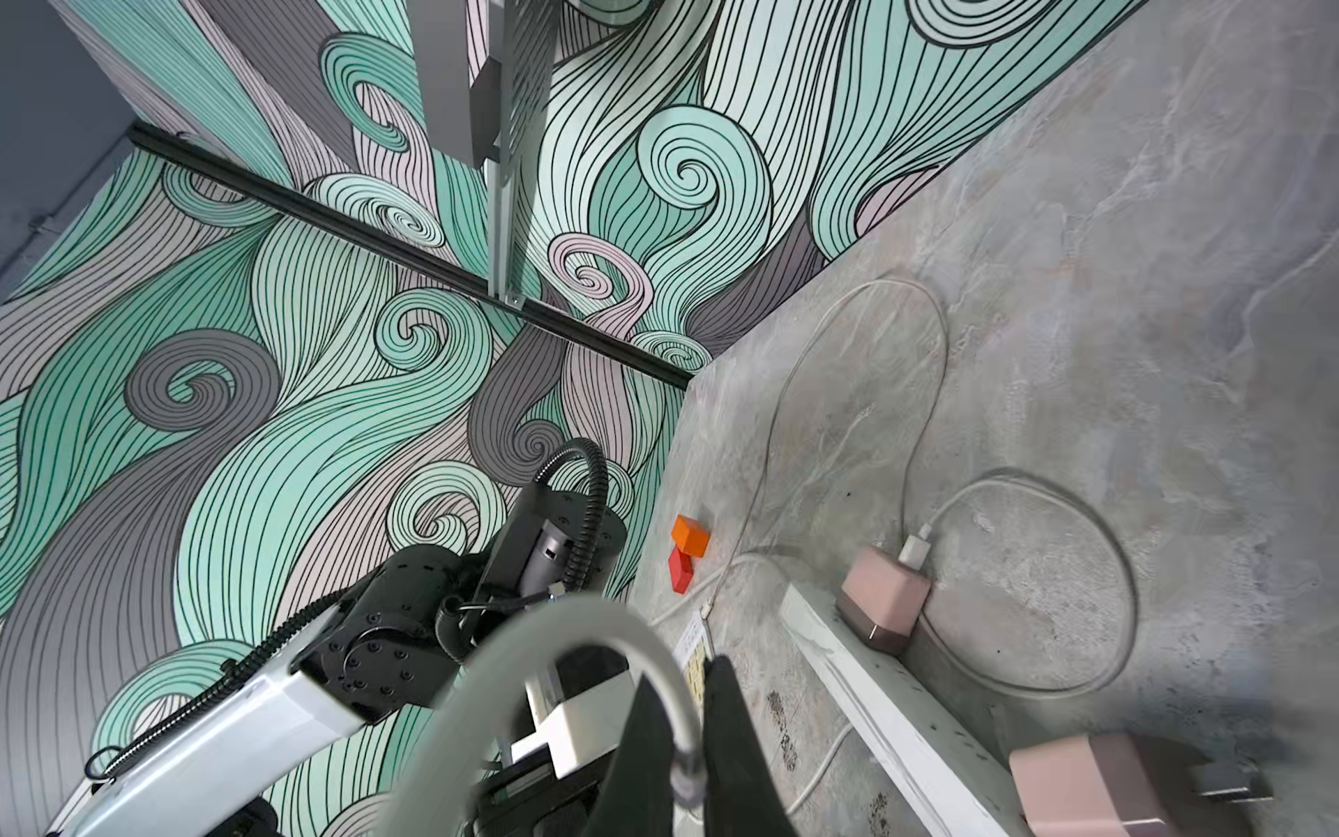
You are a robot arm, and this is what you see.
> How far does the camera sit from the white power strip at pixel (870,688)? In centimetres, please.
Close to 23 cm.
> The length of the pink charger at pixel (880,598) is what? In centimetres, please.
I make the pink charger at pixel (880,598) about 7 cm.
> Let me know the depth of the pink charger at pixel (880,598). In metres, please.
The camera is 0.27 m from the pink charger at pixel (880,598).
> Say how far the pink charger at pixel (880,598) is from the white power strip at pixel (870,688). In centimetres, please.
Approximately 5 cm.
